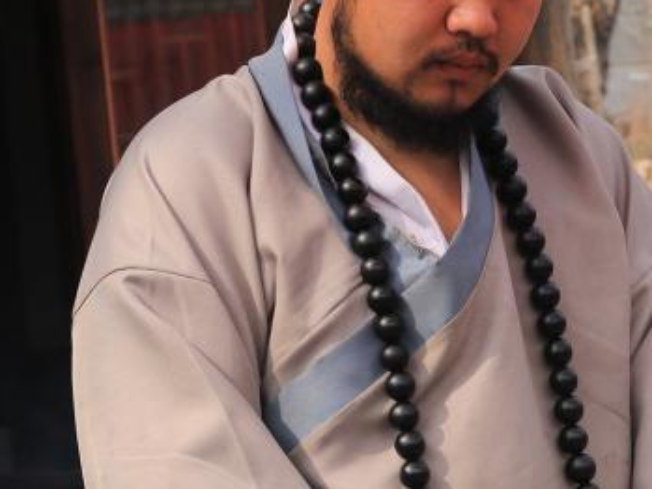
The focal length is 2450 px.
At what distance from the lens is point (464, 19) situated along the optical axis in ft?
8.12

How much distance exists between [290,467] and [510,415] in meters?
0.25

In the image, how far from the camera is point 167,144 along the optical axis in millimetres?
2636

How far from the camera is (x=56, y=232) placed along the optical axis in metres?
8.18

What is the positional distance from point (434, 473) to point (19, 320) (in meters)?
5.78

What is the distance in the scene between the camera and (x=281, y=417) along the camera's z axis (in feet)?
8.36

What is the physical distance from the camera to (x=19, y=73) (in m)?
8.37

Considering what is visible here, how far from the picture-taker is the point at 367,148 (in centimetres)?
268

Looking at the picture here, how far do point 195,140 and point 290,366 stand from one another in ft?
0.87

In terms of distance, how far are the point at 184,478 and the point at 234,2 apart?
15.5 feet

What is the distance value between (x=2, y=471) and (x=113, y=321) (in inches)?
223

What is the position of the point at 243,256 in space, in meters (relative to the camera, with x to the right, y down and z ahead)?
(-0.08, 0.01, 2.54)

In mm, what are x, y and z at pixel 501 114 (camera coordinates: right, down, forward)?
(199, -148, 2790)

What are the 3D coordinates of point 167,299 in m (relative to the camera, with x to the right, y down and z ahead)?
(-0.16, 0.06, 2.49)

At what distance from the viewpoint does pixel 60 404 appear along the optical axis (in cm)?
797

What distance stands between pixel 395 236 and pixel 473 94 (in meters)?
0.18

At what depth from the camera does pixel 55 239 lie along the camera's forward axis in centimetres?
827

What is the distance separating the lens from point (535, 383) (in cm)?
266
